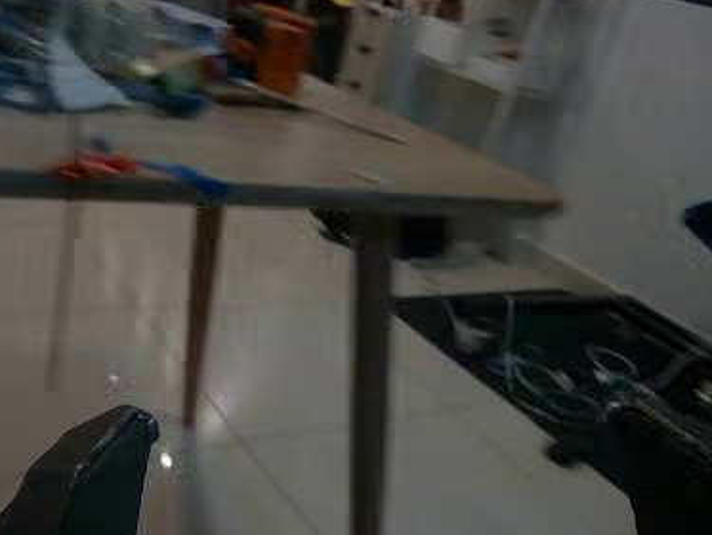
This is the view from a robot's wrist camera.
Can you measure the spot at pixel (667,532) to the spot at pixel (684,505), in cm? 0.5 centimeters
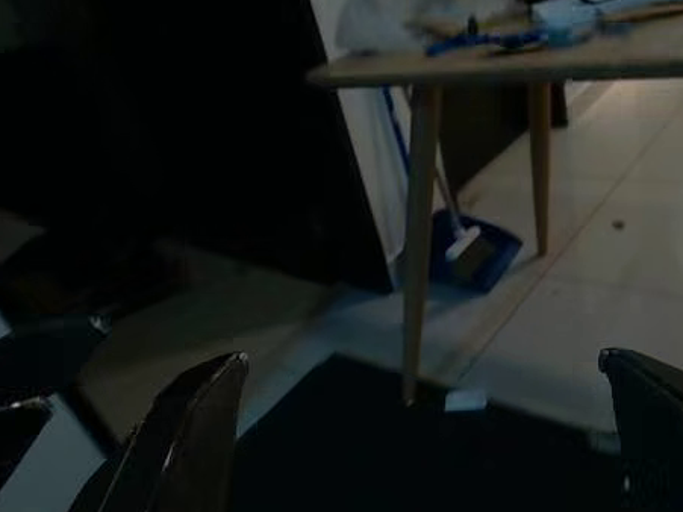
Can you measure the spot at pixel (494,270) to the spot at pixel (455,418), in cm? 49.2 centimeters
